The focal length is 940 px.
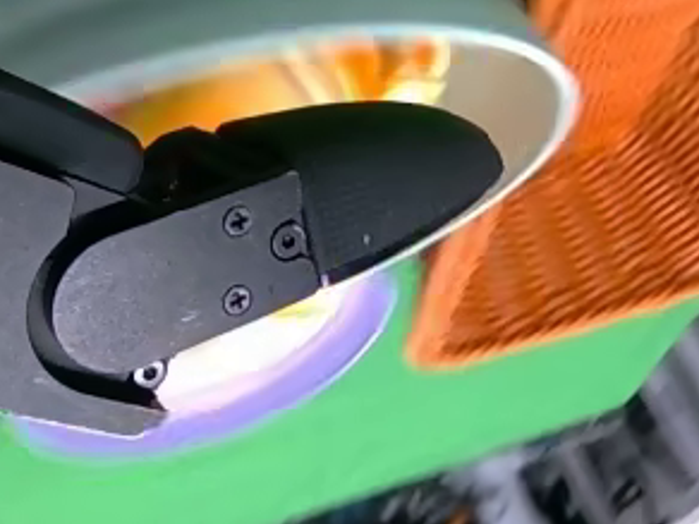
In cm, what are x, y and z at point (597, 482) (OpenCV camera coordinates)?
(94.6, 83.4, 376.5)

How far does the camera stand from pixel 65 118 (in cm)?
11.0

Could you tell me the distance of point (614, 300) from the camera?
46.0 centimetres

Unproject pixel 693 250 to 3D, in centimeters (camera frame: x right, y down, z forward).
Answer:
(16.8, -0.7, 47.0)

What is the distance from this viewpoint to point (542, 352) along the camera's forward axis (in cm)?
71.2

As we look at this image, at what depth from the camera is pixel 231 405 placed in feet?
1.832

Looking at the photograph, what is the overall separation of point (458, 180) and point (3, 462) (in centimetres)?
47.9

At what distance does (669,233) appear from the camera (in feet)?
1.551

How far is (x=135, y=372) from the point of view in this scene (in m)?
0.130

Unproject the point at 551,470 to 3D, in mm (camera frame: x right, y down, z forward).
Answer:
(764, 781, 3721)

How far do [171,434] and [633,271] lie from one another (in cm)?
26.7

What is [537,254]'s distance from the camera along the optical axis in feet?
1.494

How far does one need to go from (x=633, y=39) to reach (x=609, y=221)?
0.098 m

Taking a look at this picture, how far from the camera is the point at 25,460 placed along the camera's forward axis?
1.853 ft

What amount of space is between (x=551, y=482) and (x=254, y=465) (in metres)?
3.240

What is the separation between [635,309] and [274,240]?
362 millimetres

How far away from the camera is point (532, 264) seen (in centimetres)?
45.4

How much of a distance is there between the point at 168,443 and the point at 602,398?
17.62 inches
